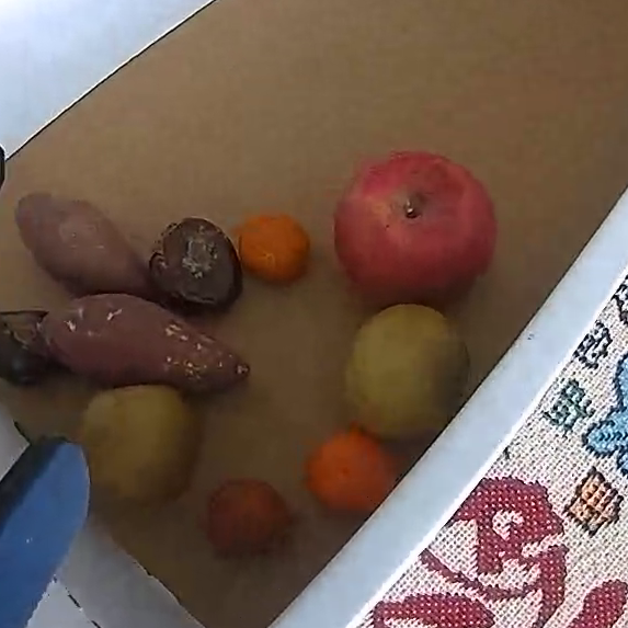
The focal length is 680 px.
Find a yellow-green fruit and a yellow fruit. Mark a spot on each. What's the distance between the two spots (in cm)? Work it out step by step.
Yellow-green fruit: pixel (404, 365), depth ~ 24.2 cm
Yellow fruit: pixel (140, 437), depth ~ 23.1 cm
Difference across the image ~ 10.0 cm
Depth difference = 24.2 - 23.1 = 1.1 cm
Straight-line distance = sqrt(difference across the image**2 + depth difference**2) = sqrt(10.0**2 + 1.1**2) = 10.1 cm
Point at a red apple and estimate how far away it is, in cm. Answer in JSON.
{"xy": [412, 225], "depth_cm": 26.3}
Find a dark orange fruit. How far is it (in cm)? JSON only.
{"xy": [246, 514], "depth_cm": 23.8}
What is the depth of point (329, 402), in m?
0.280
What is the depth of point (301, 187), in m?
0.338
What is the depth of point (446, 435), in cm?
17.9
